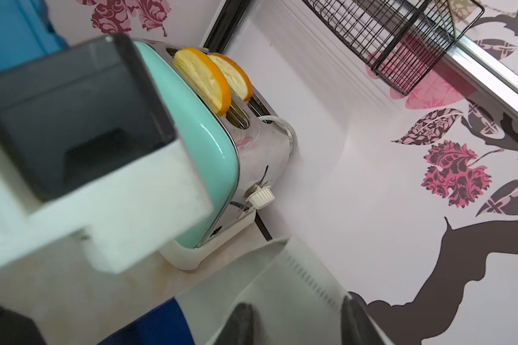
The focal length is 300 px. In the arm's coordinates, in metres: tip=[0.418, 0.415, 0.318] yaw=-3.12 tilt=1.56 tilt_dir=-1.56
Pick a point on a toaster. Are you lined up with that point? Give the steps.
Toaster: pixel (240, 148)
Spot straight below the gripper: (298, 317)
Gap right in the picture: about -0.013 m
Gap up in the picture: about 0.257 m
Picture right, in the arm's axes = (cos(yaw), sin(yaw)) = (cos(-3.12), sin(-3.12)) = (-1.000, -0.022)
Picture up, in the arm's axes = (-sin(yaw), cos(yaw)) = (0.022, -1.000)
Move = gap right * picture right + gap up * picture up = -0.013 * (-1.000, -0.022) + 0.257 * (0.022, -1.000) = (0.019, -0.257) m
Goal = tip + move = (0.418, 0.415) + (0.019, -0.257) = (0.437, 0.158) m
Distance to move = sqrt(0.019^2 + (-0.257)^2) = 0.258 m
Lined up (within 0.02 m)? 0.258 >= 0.02, so no
